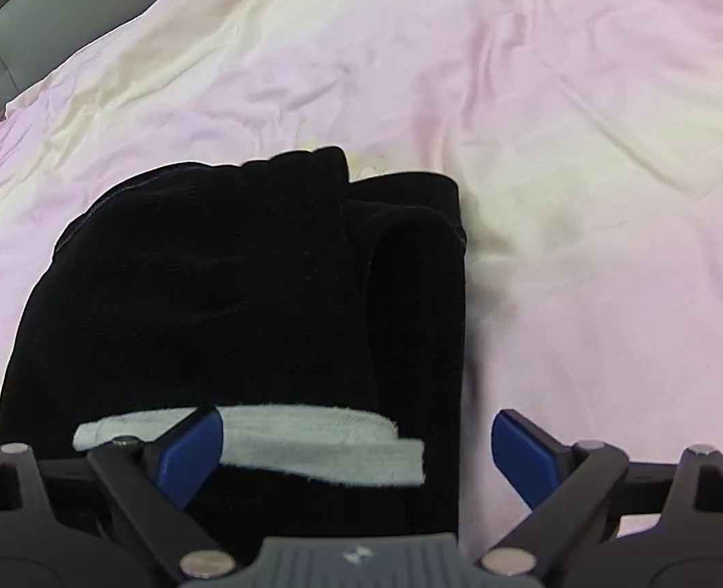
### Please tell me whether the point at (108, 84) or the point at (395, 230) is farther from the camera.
Between the point at (108, 84) and the point at (395, 230), the one lying at greater depth is the point at (108, 84).

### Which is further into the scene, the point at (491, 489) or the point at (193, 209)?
Depth comparison of the point at (491, 489) and the point at (193, 209): the farther is the point at (193, 209).

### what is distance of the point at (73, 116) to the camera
The point at (73, 116) lies at roughly 61.4 centimetres from the camera.

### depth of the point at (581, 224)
The point at (581, 224) lies at roughly 24.1 centimetres from the camera.

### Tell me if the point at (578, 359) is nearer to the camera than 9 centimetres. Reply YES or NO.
NO.

